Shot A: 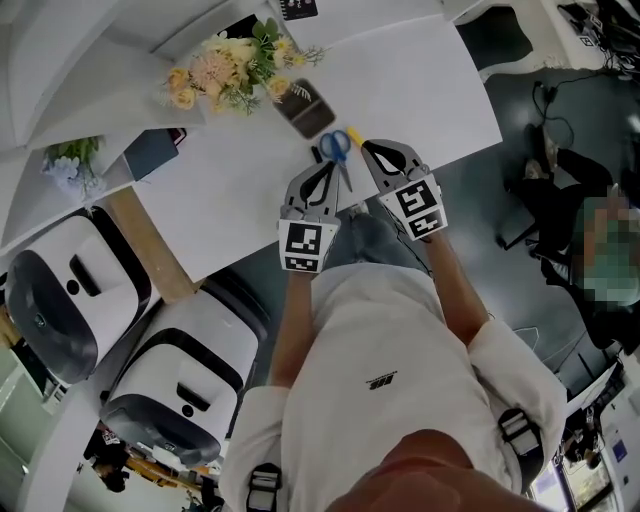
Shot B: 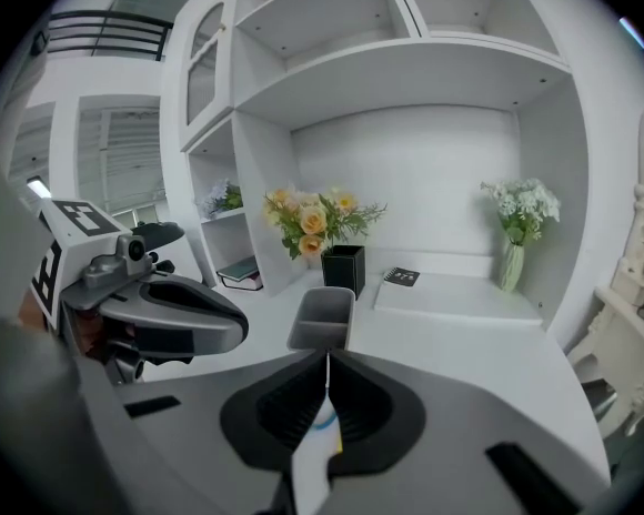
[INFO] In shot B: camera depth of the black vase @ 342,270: 0.39 meters.
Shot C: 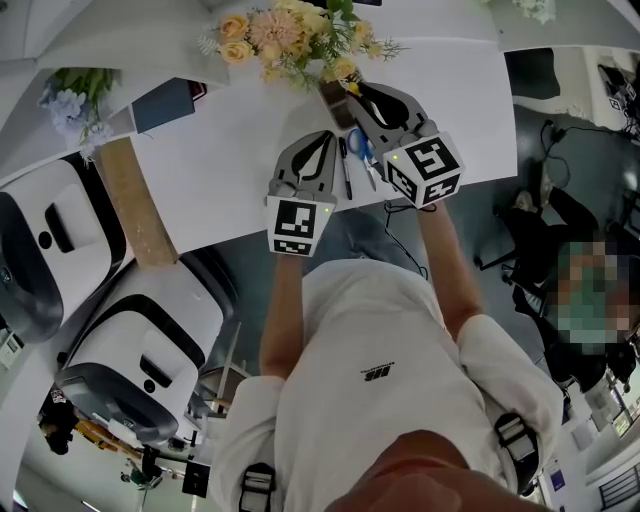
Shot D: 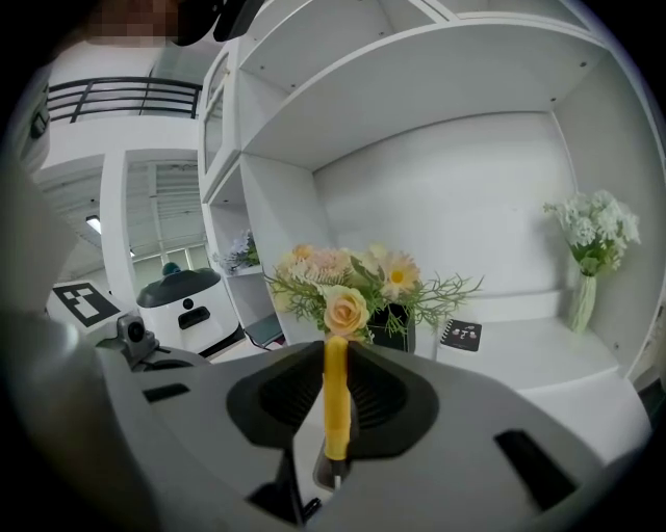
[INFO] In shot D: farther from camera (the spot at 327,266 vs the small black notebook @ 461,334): The small black notebook @ 461,334.
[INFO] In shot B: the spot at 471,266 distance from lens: 0.39 meters.
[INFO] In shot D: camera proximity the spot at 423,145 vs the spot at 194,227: The spot at 423,145.
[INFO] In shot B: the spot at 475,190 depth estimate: 0.34 meters.
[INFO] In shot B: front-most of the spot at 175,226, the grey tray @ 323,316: The grey tray @ 323,316.
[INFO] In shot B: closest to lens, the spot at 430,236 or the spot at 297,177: The spot at 430,236.
